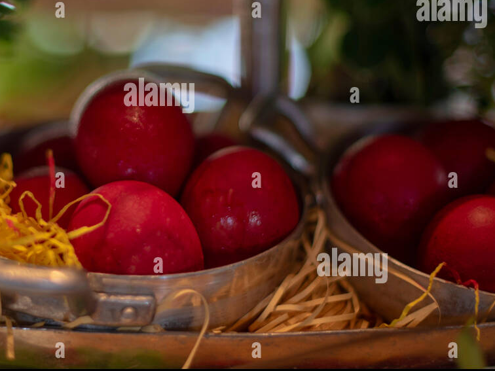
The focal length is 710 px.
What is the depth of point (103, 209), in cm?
28.1
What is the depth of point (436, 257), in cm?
29.0
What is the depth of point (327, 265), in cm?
30.5
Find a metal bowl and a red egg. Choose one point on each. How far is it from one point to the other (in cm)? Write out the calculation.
Metal bowl: pixel (141, 290), depth ≈ 26.0 cm
Red egg: pixel (136, 231), depth ≈ 27.3 cm
Offset across the image ≈ 2.0 cm
Depth offset = 27.3 - 26.0 = 1.3 cm
Straight-line distance = √(offset across the image² + depth offset²) = √(2.0² + 1.3²) = 2.4 cm
